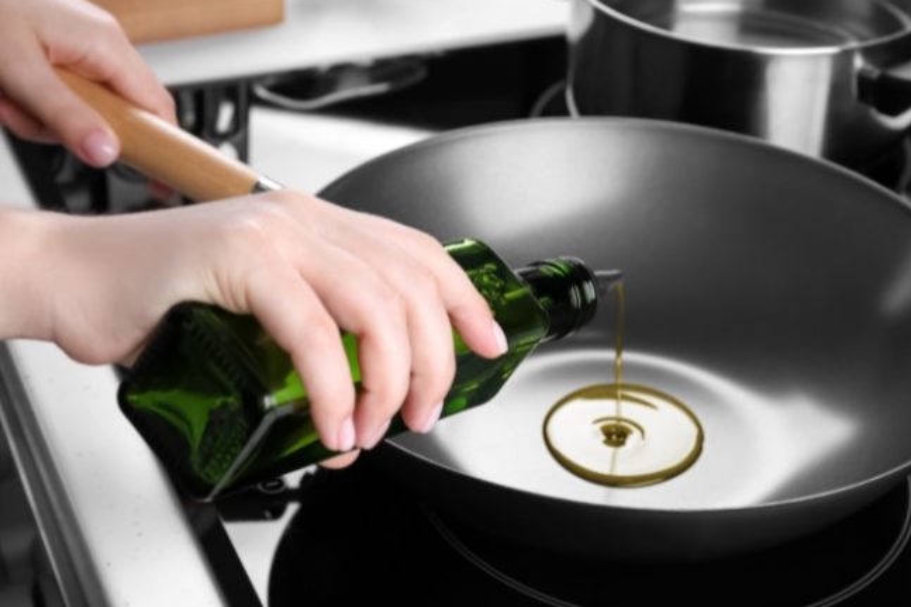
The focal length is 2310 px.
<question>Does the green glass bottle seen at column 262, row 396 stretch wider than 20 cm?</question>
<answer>no</answer>
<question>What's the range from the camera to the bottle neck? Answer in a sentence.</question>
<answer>The distance between the camera and the bottle neck comes out to 105.3 cm.</answer>
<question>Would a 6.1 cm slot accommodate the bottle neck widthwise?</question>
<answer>yes</answer>
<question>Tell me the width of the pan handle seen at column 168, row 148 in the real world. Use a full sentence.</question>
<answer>In reality, the pan handle seen at column 168, row 148 is 2.7 cm wide.</answer>
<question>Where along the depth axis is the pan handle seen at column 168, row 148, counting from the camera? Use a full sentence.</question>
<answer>As far as I can tell, the pan handle seen at column 168, row 148 is 111.9 cm from the camera.</answer>
